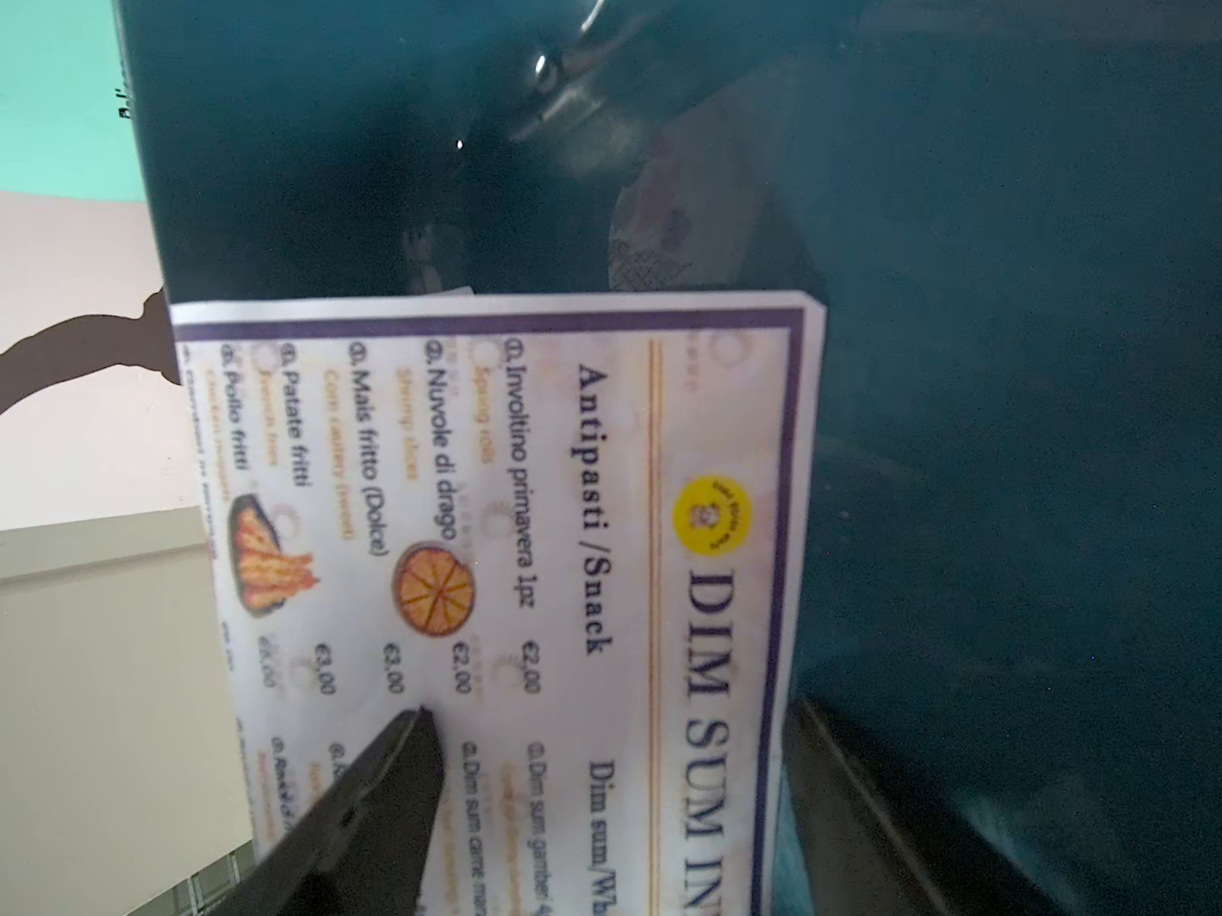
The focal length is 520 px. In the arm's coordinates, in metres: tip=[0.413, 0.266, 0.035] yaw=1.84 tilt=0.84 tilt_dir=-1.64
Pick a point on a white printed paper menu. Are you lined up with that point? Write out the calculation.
White printed paper menu: pixel (503, 487)
Where the gripper would land if lowered vertically: (615, 738)
Gap right in the picture ≈ -0.012 m
Gap up in the picture ≈ 0.045 m
Picture right, in the arm's axes = (cos(yaw), sin(yaw)) = (cos(1.84), sin(1.84)) = (-0.266, 0.964)
Picture up, in the arm's axes = (-sin(yaw), cos(yaw)) = (-0.964, -0.266)
Move = gap right × picture right + gap up × picture up = -0.012 × (-0.266, 0.964) + 0.045 × (-0.964, -0.266) = (-0.040, -0.024) m
New position = tip + move = (0.413, 0.266) + (-0.040, -0.024) = (0.373, 0.242) m
Distance to move = √((-0.040)² + (-0.024)²) = 0.047 m
Lined up (within 0.02 m)? 0.047 ≥ 0.02, so no
